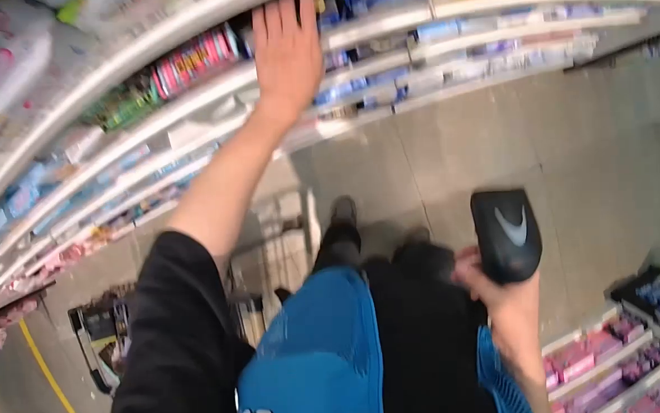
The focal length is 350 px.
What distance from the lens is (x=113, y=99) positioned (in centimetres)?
38.5

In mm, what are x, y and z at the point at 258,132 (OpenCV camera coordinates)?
(-77, -80, 363)

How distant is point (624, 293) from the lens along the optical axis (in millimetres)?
1334

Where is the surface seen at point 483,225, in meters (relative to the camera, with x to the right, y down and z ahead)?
(0.147, 0.016, 0.308)

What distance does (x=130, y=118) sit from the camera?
1.528 feet

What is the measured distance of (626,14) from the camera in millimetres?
648

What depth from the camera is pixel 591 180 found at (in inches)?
55.05

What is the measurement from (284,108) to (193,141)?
608mm

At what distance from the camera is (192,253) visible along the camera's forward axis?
0.996 ft

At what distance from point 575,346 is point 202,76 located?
71.37 inches

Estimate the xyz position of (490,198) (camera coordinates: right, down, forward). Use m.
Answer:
(0.158, -0.010, 0.314)

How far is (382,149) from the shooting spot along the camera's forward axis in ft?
4.64

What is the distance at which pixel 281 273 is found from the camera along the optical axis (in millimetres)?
1512

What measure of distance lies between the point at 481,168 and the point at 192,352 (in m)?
1.42

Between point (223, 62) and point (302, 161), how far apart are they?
3.247 feet

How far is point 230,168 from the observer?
0.34 meters
